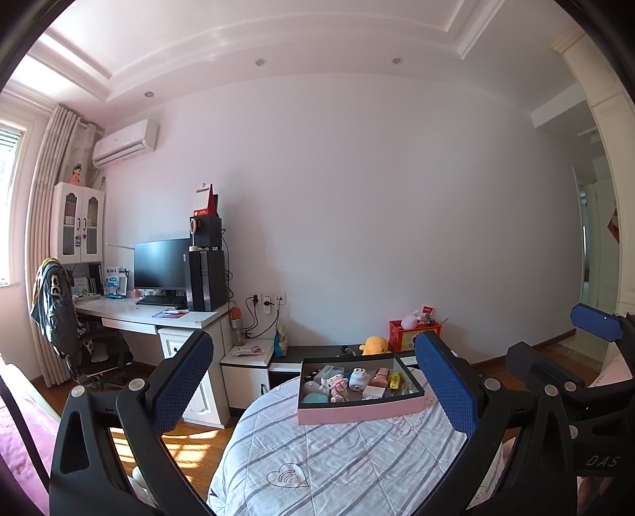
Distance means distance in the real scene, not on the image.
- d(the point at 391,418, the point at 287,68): 7.5 feet.
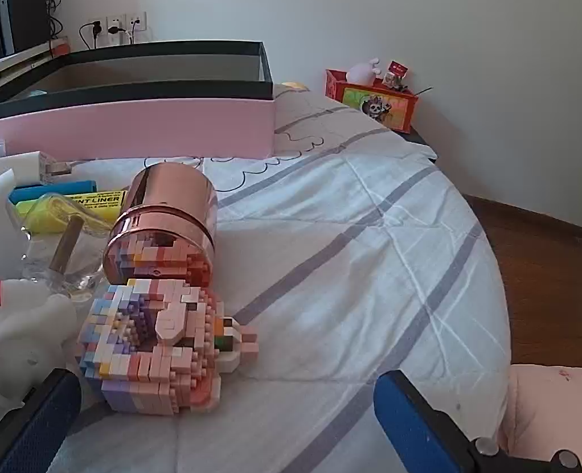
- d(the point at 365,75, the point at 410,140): 0.9 feet.
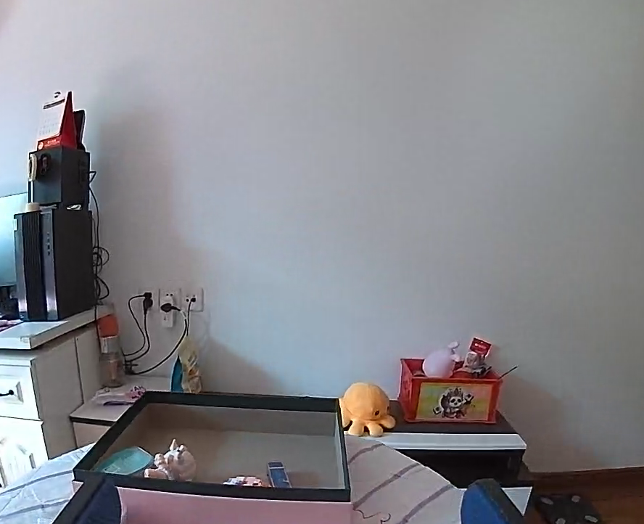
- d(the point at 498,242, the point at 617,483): 4.3 feet.
